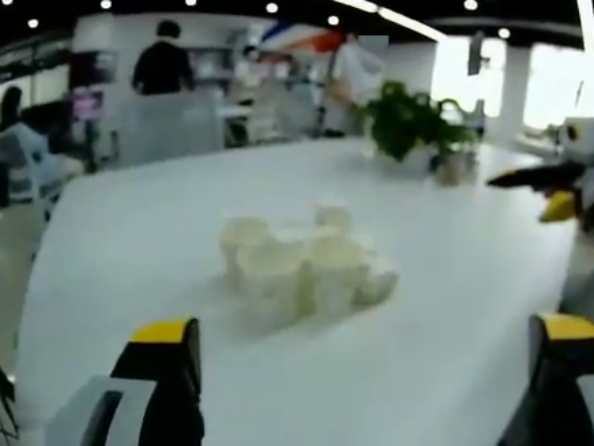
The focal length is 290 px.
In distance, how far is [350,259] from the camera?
0.336m

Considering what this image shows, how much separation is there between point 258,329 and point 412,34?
22.445ft

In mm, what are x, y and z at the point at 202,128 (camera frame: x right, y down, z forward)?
(-405, -372, 1116)

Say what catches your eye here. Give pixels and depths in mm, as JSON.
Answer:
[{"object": "white oval table", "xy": [162, 216], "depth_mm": 598}]

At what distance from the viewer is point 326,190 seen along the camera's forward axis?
753 mm

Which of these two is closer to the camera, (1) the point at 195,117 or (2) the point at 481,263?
(2) the point at 481,263

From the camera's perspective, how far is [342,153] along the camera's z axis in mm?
1160

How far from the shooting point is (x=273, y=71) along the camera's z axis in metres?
4.844

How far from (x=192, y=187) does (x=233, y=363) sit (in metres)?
0.589

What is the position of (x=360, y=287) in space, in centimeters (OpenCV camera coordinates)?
(7.6, 8.0, 34.9)

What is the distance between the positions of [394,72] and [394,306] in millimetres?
6741

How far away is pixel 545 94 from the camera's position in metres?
3.279

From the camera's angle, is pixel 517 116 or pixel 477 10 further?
pixel 517 116

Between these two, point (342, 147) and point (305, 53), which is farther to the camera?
point (305, 53)

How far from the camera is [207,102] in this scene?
1.108 metres

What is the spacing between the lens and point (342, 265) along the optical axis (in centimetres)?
31.8

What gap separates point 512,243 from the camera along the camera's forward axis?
1.561 feet

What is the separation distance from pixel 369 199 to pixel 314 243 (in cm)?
38.5
